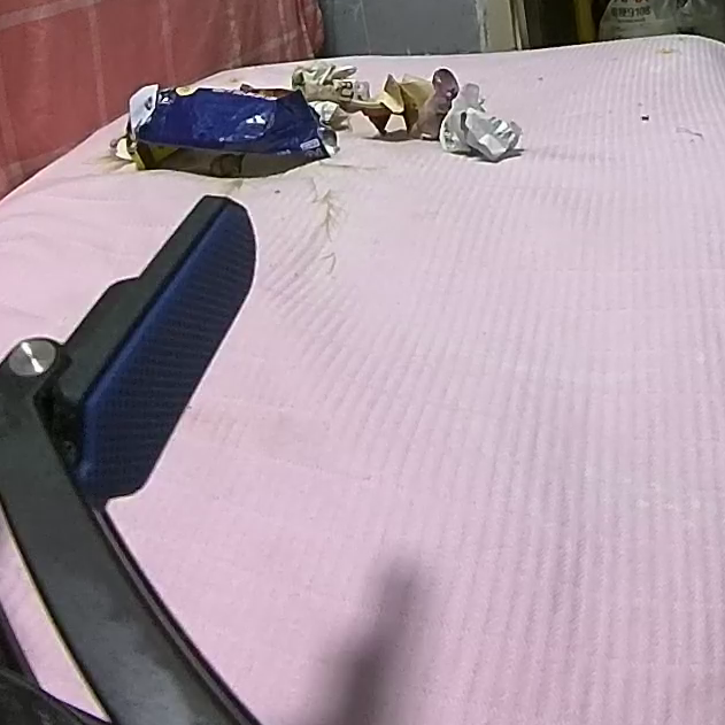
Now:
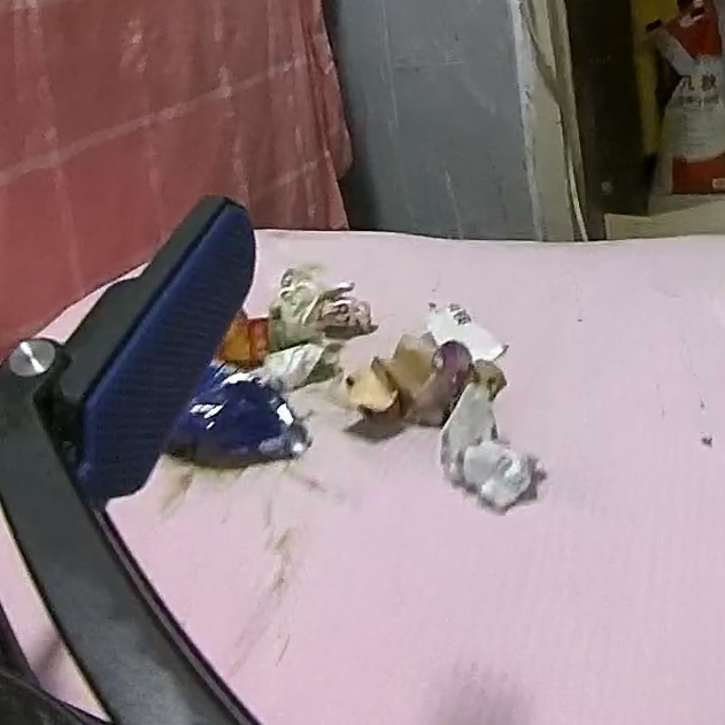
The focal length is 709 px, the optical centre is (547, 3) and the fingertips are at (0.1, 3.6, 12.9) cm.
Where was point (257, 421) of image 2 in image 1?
[297, 128]
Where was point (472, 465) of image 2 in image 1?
[472, 121]
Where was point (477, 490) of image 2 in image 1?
[476, 147]
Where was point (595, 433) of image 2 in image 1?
[560, 126]
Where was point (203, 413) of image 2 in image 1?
[250, 124]
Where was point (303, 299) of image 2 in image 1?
[317, 72]
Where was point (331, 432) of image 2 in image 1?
[356, 140]
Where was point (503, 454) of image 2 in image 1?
[494, 117]
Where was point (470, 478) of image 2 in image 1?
[470, 133]
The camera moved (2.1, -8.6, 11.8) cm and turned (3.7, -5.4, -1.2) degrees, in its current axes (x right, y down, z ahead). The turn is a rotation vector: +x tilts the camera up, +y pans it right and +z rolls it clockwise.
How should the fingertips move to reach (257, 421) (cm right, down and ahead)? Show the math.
Match in image 1: (297, 128)
Lens distortion: too large to triangulate
Depth by eye ≈ 23.3 cm
Right of the camera ≈ -11.7 cm
Down from the camera ≈ 16.9 cm
From the fingertips = (right, down, depth) - fingertips = (-11.7, 16.9, 23.3) - (0.1, 3.6, 12.9) = (-11.8, 13.3, 10.4) cm
Is that point where the fingertips would close? no
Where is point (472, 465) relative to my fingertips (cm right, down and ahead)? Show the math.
Match in image 1: (472, 121)
Lens distortion: too large to triangulate
Depth by eye ≈ 21.2 cm
Right of the camera ≈ -2.6 cm
Down from the camera ≈ 16.5 cm
From the fingertips = (right, down, depth) - fingertips = (-2.6, 16.5, 21.2) - (0.1, 3.6, 12.9) = (-2.7, 12.9, 8.3) cm
Is that point where the fingertips would close? no
